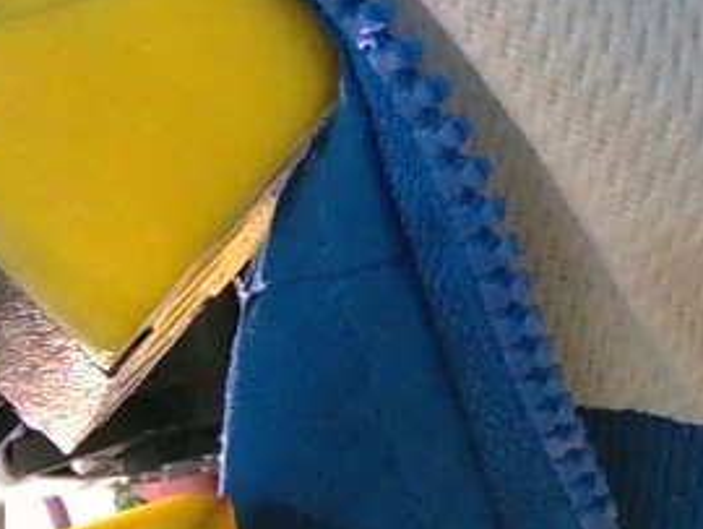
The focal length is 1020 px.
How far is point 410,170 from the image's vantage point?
8.8cm

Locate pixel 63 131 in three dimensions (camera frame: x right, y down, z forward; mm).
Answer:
(-23, -11, 87)

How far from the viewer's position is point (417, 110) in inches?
3.28

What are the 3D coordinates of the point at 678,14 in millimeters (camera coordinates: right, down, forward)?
(25, -19, 73)

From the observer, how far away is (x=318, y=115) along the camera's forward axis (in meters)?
0.089

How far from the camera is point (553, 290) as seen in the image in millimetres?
96

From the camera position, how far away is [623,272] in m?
0.089

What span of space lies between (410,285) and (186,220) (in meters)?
0.021

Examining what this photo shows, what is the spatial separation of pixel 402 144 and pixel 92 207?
2.7 cm

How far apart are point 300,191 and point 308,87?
11 millimetres

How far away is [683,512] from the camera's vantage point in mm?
114

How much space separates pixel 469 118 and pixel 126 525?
0.044 m

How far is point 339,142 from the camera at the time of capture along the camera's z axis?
0.296 feet

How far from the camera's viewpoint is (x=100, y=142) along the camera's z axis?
88 millimetres

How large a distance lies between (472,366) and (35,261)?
0.129 ft

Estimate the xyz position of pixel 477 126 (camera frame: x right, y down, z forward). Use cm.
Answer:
(1.1, -1.2, 8.7)

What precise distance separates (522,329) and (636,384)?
0.055ft

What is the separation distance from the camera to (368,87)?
0.086 m
